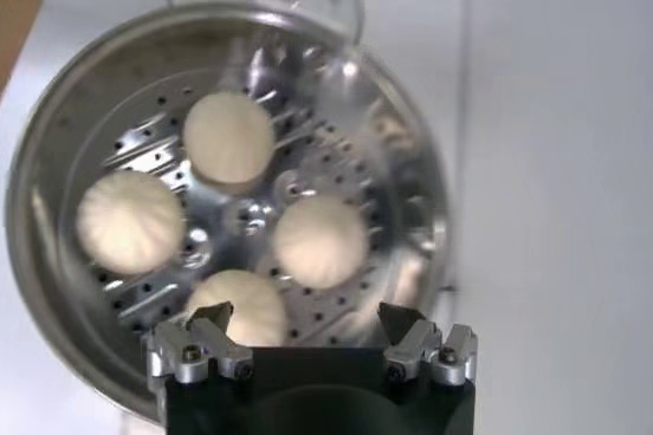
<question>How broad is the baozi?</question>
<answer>The width of the baozi is 73 mm.</answer>
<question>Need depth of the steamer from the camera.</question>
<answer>The distance between the lens and the steamer is 266 mm.</answer>
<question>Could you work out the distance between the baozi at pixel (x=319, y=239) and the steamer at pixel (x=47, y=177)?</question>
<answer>Between the baozi and the steamer, the distance is 197 mm.</answer>
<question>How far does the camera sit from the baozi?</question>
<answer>Looking through the camera, the baozi is about 291 mm away.</answer>
